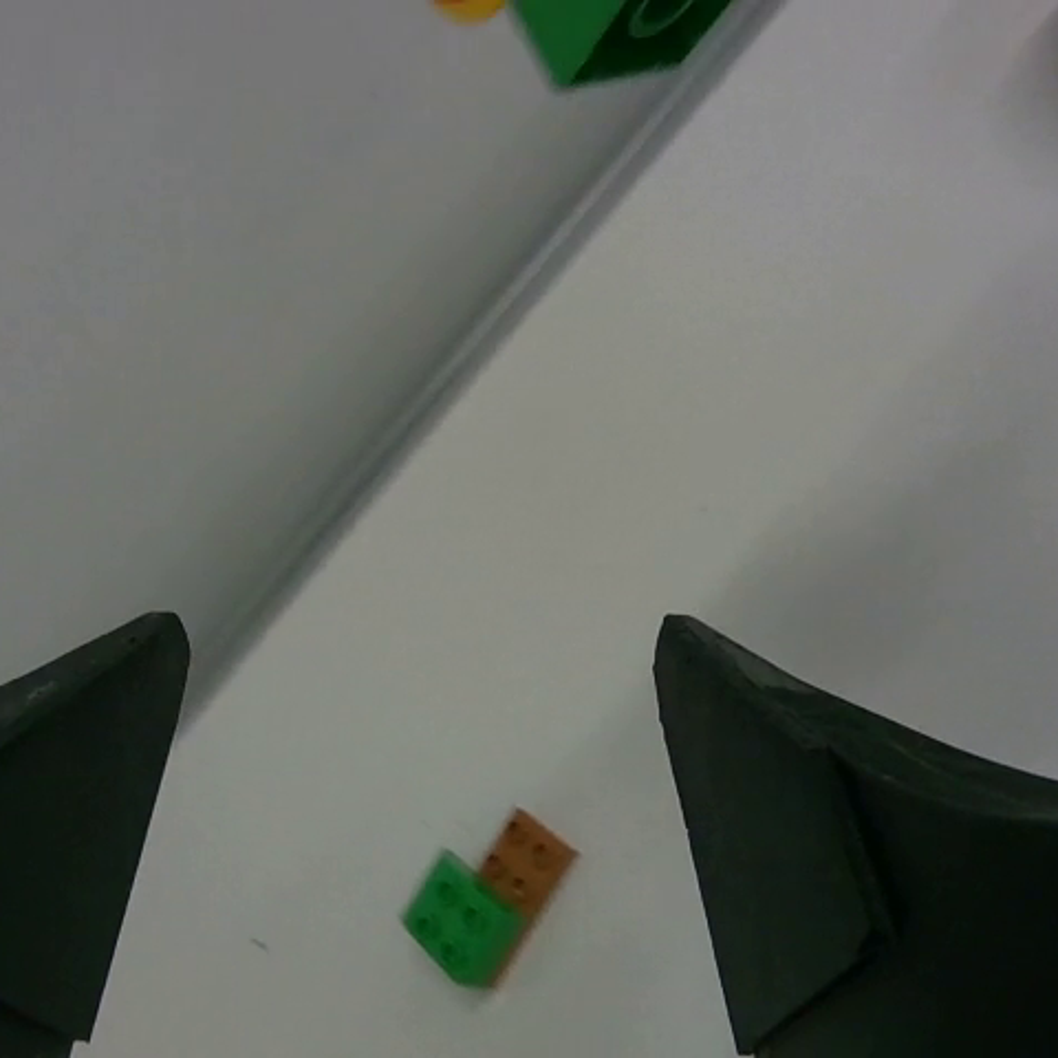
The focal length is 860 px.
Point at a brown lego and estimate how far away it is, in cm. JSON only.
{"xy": [527, 860], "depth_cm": 34.8}
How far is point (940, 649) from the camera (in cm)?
30.0
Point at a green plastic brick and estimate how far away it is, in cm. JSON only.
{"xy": [459, 924], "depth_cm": 32.8}
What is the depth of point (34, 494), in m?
0.48
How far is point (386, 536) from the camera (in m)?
0.50
